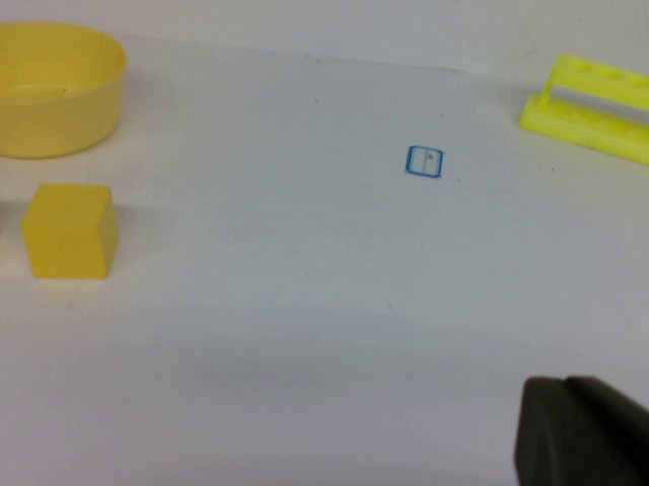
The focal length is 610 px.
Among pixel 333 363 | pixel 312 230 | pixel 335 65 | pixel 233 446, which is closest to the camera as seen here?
pixel 233 446

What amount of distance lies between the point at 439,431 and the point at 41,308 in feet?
0.673

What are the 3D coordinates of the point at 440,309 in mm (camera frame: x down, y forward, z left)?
(33, 340, -69)

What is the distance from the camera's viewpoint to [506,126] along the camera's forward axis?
19.72 inches

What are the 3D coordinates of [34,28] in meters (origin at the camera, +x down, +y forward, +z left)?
(-0.161, 0.446, 0.204)

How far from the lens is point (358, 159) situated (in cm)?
44.5

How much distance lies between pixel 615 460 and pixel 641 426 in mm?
11

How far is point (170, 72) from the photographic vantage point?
51.4 centimetres

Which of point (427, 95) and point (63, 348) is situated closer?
point (63, 348)

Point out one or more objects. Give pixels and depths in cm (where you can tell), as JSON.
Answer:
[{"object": "yellow rack", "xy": [593, 106], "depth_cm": 51.6}, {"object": "yellow bowl", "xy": [56, 91]}]

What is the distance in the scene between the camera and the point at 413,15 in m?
0.541

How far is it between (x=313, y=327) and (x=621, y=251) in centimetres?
21.2

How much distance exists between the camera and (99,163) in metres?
0.408

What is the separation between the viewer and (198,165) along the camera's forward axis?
1.373 feet

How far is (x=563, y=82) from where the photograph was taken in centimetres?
47.2

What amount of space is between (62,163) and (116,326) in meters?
0.150

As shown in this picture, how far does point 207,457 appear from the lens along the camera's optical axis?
262 mm

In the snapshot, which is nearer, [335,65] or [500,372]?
[500,372]
